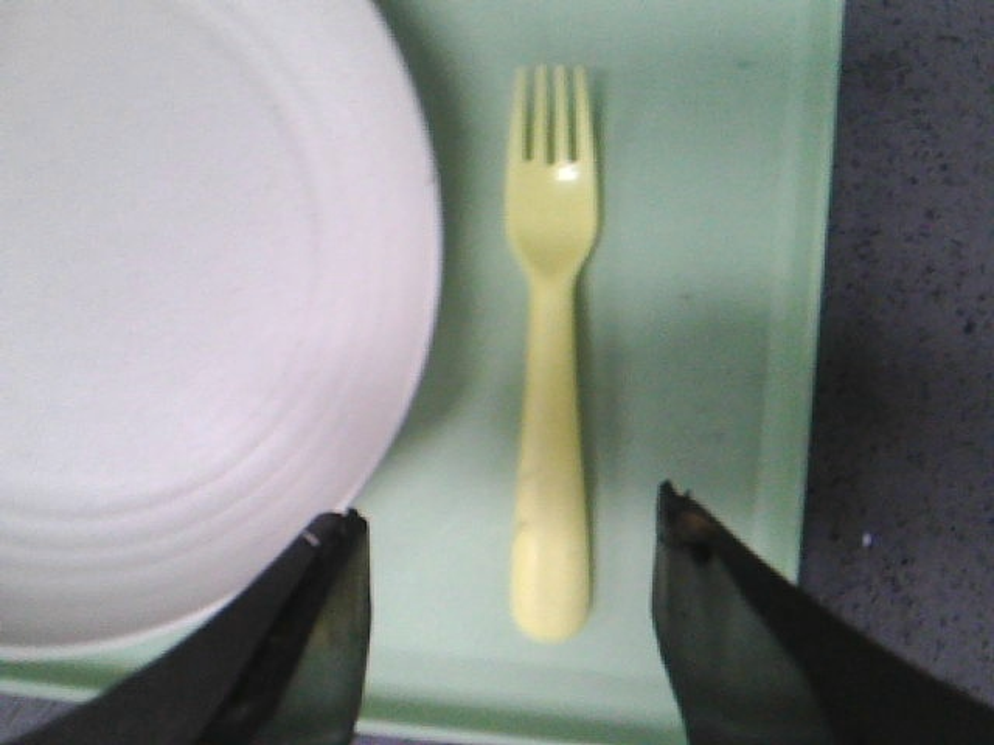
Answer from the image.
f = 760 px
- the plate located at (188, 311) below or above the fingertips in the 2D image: above
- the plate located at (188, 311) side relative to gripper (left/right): left
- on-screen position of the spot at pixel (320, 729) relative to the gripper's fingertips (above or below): below
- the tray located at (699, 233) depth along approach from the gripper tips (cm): 11
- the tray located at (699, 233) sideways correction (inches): 2 to the right
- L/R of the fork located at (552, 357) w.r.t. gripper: right
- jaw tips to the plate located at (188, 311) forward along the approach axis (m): 0.11
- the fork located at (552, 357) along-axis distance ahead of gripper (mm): 97
